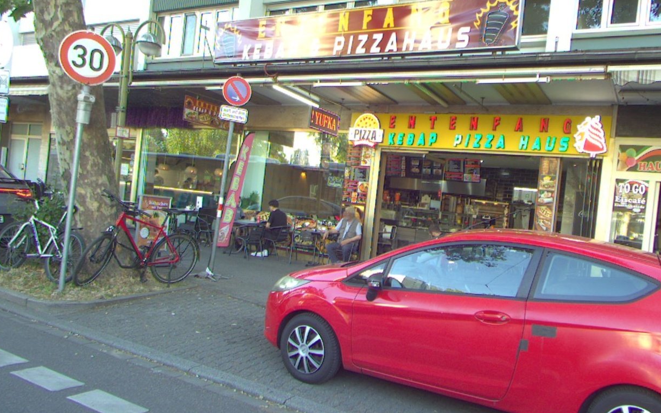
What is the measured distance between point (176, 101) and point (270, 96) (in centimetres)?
311

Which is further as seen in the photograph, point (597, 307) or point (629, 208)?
point (629, 208)

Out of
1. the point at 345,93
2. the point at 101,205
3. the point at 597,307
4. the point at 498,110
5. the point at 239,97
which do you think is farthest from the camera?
the point at 345,93

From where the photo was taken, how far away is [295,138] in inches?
546

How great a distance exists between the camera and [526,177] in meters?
15.0

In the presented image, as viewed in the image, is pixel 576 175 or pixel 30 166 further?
pixel 30 166

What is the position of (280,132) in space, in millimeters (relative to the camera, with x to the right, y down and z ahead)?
(-1131, -1657, 12515)

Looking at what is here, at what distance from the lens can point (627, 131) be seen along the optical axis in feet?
27.6

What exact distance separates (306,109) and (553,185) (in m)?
5.53

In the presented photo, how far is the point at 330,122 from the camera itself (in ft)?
35.0

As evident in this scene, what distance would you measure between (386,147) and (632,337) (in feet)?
25.7

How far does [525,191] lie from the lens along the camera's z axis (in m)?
16.7

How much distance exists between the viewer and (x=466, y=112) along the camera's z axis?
997 cm

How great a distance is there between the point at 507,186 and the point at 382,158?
5909mm

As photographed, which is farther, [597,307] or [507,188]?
[507,188]

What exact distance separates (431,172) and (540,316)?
1048 centimetres

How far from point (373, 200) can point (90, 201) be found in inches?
218

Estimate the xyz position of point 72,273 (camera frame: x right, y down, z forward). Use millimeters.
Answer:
(-3171, 793, 6807)

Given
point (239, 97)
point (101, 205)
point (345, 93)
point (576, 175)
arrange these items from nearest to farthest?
point (101, 205), point (239, 97), point (345, 93), point (576, 175)

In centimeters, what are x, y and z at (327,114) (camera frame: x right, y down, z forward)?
(-4, -173, 1054)

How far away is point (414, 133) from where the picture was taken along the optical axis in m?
10.5

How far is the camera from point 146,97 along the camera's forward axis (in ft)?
43.7

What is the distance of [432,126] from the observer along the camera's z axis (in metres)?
10.2
